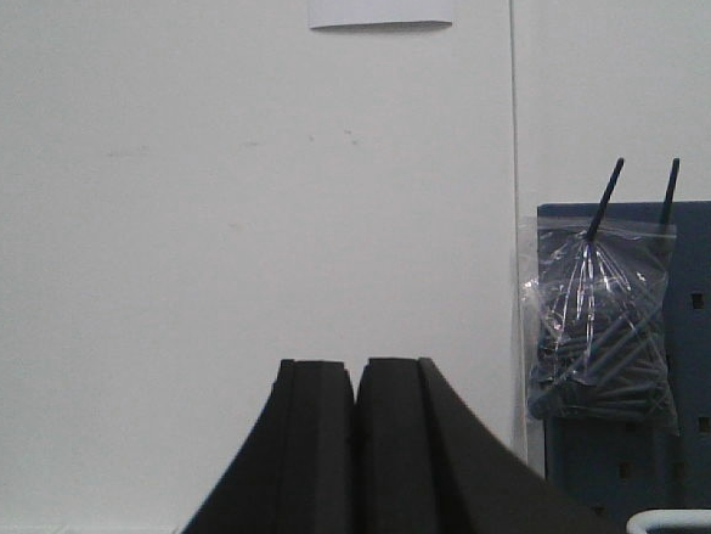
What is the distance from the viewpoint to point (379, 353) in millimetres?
846

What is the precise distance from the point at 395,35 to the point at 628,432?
2.059 ft

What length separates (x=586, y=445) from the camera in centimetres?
80.6

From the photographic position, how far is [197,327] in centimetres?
86.1

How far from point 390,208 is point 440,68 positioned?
214 mm

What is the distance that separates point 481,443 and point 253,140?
2.689ft

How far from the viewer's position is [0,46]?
872 millimetres

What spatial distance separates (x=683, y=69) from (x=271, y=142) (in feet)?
1.943

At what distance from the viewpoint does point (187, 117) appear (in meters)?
0.864

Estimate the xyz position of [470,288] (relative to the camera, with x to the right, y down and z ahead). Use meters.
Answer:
(0.163, 0.031, 0.851)

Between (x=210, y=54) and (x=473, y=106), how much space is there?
38.6 centimetres

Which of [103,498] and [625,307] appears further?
[103,498]

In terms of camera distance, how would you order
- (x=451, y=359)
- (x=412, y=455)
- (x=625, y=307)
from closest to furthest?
1. (x=412, y=455)
2. (x=625, y=307)
3. (x=451, y=359)

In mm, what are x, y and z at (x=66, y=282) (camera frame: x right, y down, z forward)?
(-413, 22, 867)

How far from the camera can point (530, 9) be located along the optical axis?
852 mm

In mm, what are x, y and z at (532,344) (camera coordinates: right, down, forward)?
(237, 104, 812)

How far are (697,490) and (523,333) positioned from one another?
293 mm

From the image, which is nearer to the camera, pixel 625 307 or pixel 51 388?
pixel 625 307

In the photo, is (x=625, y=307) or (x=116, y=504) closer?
(x=625, y=307)

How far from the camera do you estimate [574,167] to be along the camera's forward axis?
850mm

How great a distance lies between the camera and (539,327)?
0.794 m

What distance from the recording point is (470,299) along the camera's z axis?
851 mm

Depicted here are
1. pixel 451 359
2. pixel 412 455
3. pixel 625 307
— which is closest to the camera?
pixel 412 455
